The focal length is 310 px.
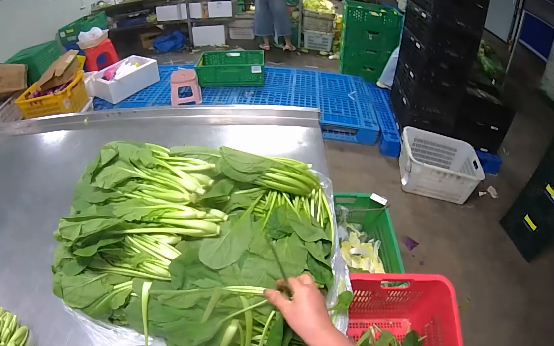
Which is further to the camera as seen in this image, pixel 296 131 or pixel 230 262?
pixel 296 131

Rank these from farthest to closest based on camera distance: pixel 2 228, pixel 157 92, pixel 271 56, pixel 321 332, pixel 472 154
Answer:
1. pixel 271 56
2. pixel 157 92
3. pixel 472 154
4. pixel 2 228
5. pixel 321 332

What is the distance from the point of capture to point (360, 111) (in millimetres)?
2505

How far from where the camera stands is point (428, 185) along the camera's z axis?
75.72 inches

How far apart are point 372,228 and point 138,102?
87.75 inches

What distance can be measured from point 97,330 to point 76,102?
2223 millimetres

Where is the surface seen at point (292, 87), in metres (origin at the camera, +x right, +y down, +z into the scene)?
(0.150, -0.785, 2.740)

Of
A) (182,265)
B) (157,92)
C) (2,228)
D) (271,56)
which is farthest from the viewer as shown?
(271,56)

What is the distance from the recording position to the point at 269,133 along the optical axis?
1.055m

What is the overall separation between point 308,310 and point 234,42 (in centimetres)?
438.5

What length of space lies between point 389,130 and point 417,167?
0.548 meters

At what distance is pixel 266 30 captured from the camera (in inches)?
142.33

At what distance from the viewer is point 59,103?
1853 mm

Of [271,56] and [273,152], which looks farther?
[271,56]

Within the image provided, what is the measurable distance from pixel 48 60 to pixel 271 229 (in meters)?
2.833

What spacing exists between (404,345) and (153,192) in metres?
0.992

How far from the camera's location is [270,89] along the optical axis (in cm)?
268.8

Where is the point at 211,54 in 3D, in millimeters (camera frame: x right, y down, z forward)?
(-630, -1208, 2888)

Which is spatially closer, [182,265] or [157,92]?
[182,265]

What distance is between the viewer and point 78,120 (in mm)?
1128

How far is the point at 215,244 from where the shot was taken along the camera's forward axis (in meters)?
0.537

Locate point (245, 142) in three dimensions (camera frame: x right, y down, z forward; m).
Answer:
(-0.102, -0.101, 0.999)

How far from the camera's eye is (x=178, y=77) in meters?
2.402
